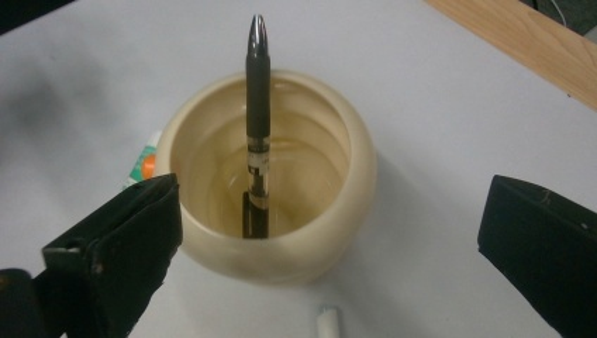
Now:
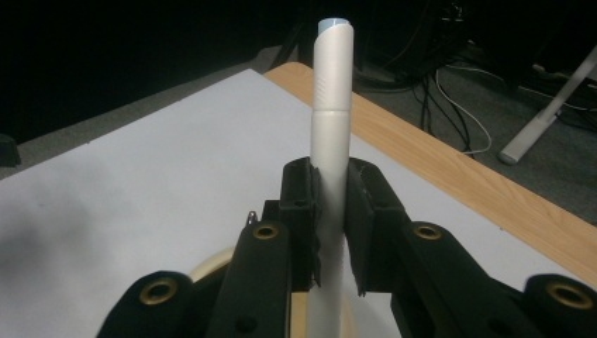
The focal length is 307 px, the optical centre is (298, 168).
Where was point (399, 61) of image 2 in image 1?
out of view
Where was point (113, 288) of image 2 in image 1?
[132, 141]
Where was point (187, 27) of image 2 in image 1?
out of view
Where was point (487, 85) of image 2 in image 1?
out of view
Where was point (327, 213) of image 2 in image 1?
moved
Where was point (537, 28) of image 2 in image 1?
out of view
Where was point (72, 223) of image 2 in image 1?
[86, 79]
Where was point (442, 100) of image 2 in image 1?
out of view
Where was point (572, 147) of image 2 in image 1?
out of view
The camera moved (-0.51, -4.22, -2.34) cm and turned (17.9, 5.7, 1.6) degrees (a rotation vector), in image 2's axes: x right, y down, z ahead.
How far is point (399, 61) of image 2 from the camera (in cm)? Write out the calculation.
In image 1: out of view, so can't triangulate
Depth ≈ 151.4 cm
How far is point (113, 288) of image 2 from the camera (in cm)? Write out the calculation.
In image 1: (132, 141)
Lens distortion: small
Corrected for the turn = (132, 141) rotated by (-17.9, -5.7, -1.6) degrees = (86, 245)
Shift in y = 245 - 288 = -43 px
Pixels from centre = 245 - 168 = 77 px
Depth = (focal length × move down - pixels from centre × move ahead) / shift = (307 × (-4.22) - 77 × (-2.34)) / (-43) = (-1295.54 - (-180.18)) / (-43) = -1115.36 / (-43) = 25.9 cm
